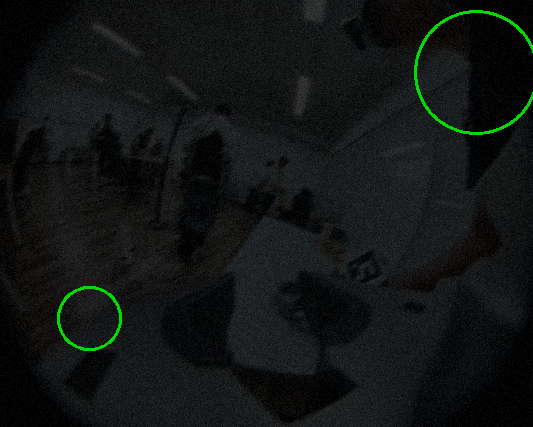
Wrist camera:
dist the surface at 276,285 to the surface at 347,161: 8.0 feet
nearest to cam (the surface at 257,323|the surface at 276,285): the surface at 257,323
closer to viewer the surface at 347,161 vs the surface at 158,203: the surface at 158,203
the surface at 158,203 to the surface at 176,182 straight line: 8.8 feet
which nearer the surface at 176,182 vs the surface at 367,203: the surface at 367,203
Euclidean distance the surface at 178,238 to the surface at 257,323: 5.5 feet
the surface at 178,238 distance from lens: 4.6 feet
